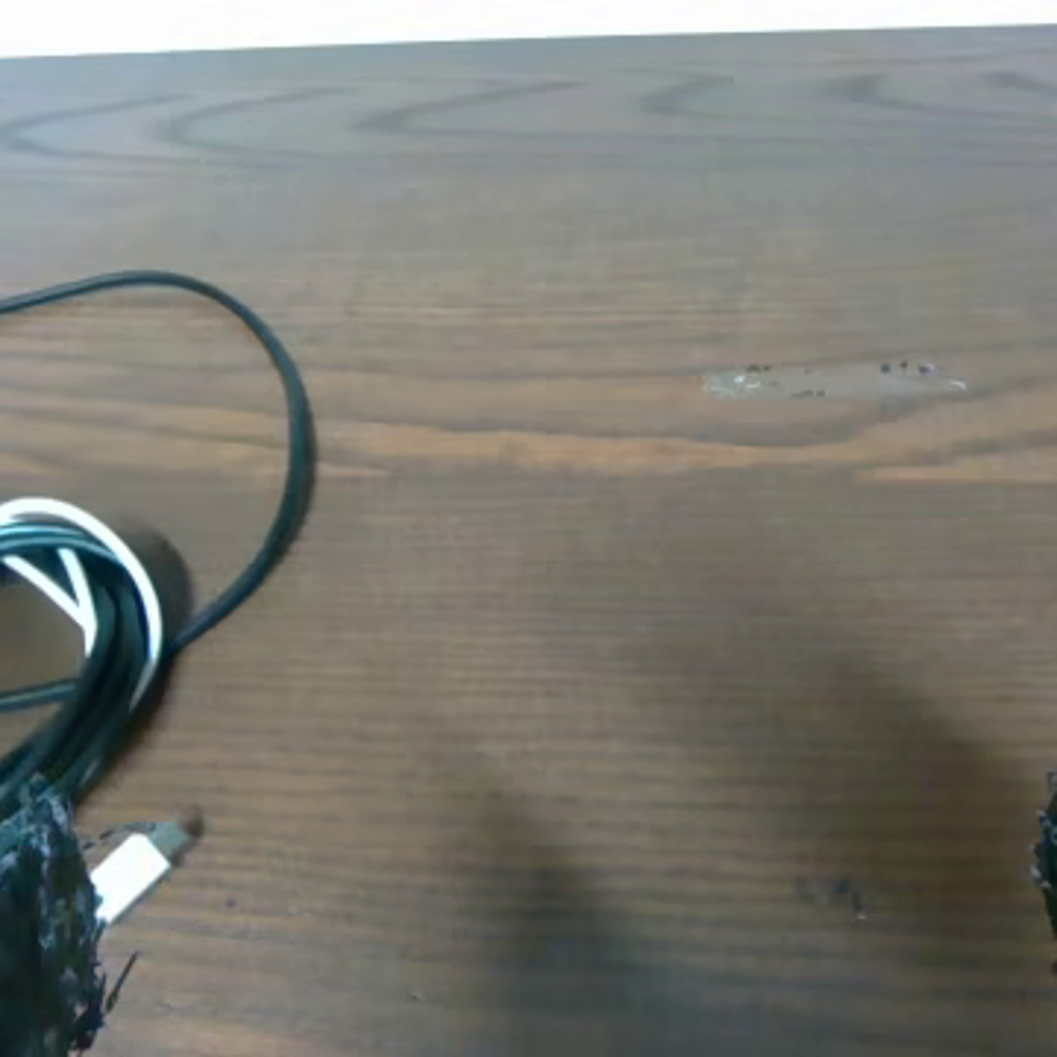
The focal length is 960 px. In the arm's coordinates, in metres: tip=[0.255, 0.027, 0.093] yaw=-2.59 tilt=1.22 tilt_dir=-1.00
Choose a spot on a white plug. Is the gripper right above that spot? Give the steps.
White plug: at (142, 861)
Spot straight below the gripper: below the image
Error right in the image ≈ -0.089 m
Error up in the image ≈ 0.051 m
Image right, in the arm's axes = (cos(yaw), sin(yaw)) = (cos(-2.59), sin(-2.59)) = (-0.852, -0.524)
Image up, in the arm's axes = (-sin(yaw), cos(yaw)) = (0.524, -0.852)
Move = error right × image right + error up × image up = -0.089 × (-0.852, -0.524) + 0.051 × (0.524, -0.852) = (0.103, 0.003) m
New position = tip + move = (0.255, 0.027) + (0.103, 0.003) = (0.358, 0.030) m
Distance to move = √(0.103² + 0.003²) = 0.103 m
Lined up (within 0.02 m)? 0.103 ≥ 0.02, so no
